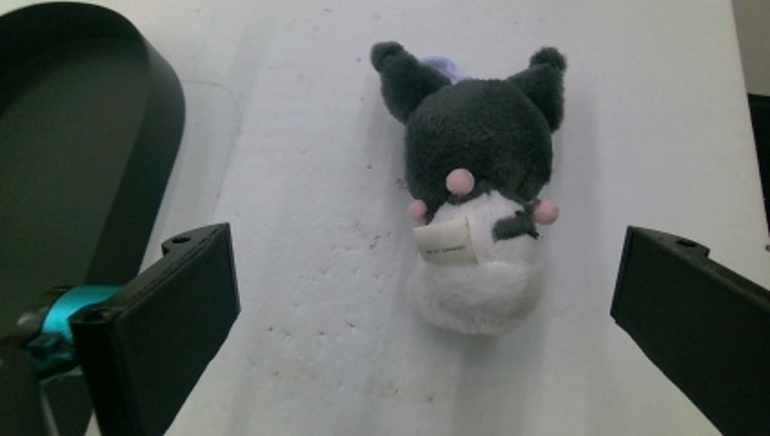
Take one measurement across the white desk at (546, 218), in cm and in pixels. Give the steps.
Actual size ≈ 25.7 cm
Edge pixels: (222, 218), (761, 218)
Size in the image = 761 − 222 = 539 px
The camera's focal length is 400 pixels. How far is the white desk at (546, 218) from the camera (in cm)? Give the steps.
Distance from the camera = focal length × actual size / size in the image = 400 × 25.7 / 539 = 19.1 cm
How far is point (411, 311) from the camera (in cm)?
18.2
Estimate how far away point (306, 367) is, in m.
0.179
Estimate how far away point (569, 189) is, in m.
0.190
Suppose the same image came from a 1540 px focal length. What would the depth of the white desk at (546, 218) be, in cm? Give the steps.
Distance from the camera = focal length × actual size / size in the image = 1540 × 25.7 / 539 = 73.4 cm
